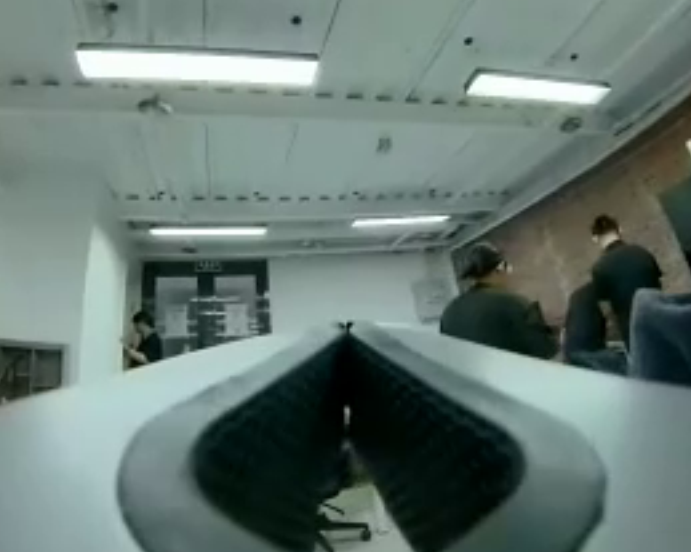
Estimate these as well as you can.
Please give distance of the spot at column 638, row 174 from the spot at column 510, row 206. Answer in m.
1.66

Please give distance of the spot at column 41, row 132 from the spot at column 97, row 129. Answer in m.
0.50

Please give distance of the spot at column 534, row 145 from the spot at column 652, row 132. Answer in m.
1.17

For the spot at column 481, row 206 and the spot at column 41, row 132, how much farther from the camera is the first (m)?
2.34

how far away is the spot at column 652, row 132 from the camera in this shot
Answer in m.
3.00

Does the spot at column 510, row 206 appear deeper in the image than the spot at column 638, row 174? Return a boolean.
true

